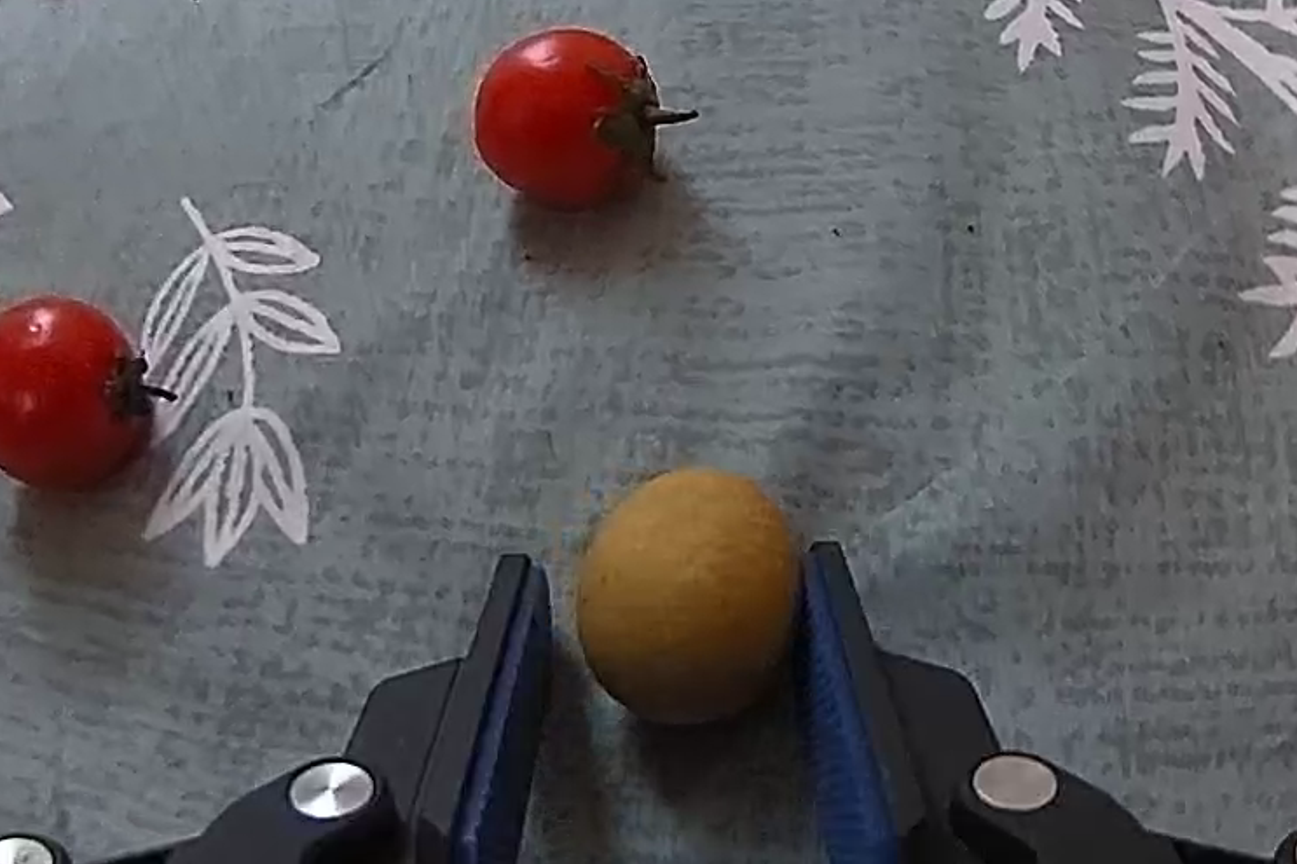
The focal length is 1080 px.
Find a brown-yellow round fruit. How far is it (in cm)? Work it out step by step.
Pixel: (688, 582)
Edges: (686, 470), (686, 723)
Apparent size = 723 - 470 = 253 px
Physical size ≈ 2.8 cm
Depth = focal length · physical size / apparent size = 1080 · 2.8 / 253 = 12.0 cm
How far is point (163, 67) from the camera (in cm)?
21.4
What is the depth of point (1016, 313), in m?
0.143
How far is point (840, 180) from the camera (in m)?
0.162
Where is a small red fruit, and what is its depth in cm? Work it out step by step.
Pixel: (562, 117)
Edges: (502, 51), (636, 185)
Apparent size = √((636 - 502)² + (185 - 51)²) = 190 px
Physical size ≈ 2.9 cm
Depth = focal length · physical size / apparent size = 1080 · 2.9 / 190 = 16.5 cm
